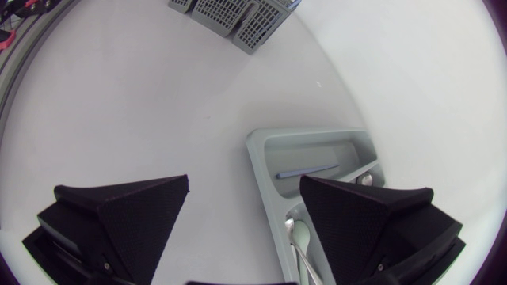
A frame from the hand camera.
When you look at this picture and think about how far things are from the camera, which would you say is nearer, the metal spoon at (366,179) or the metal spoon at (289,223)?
the metal spoon at (289,223)
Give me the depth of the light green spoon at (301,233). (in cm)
19.2 centimetres
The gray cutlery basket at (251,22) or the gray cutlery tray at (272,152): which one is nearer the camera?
the gray cutlery tray
